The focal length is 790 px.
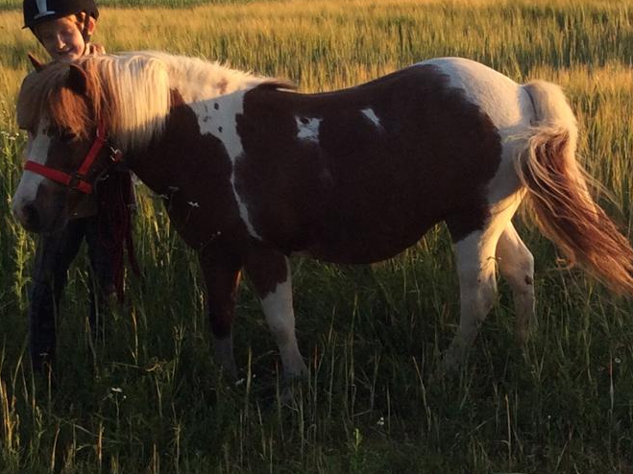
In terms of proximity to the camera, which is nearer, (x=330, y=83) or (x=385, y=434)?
(x=385, y=434)

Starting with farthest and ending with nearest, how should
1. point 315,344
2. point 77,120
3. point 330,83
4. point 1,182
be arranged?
point 330,83 → point 1,182 → point 315,344 → point 77,120

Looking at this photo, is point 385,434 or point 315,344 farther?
point 315,344

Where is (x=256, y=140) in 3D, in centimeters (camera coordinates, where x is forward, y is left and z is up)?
(261, 20, 32)

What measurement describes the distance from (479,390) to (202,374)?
3.27ft

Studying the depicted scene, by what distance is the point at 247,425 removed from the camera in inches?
104

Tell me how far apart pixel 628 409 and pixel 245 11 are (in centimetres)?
1043

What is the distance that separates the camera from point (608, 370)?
8.93 feet

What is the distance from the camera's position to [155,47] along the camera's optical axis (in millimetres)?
8486

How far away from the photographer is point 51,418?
2711mm

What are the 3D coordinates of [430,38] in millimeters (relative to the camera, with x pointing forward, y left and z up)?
(8610, -1273, 2209)

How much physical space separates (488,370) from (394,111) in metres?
1.00

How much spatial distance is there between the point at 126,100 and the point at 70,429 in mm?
1138

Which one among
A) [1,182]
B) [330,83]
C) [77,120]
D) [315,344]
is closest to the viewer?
[77,120]

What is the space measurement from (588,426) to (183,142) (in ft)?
5.22

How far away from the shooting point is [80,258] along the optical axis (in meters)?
3.70

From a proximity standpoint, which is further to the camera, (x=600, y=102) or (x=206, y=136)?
(x=600, y=102)

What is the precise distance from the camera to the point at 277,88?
2.76 metres

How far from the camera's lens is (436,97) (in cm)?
258

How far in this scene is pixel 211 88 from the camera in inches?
105

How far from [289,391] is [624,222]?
185cm

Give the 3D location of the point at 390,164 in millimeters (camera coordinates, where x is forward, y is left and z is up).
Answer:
(2563, -243, 238)

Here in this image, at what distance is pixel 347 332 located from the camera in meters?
3.14
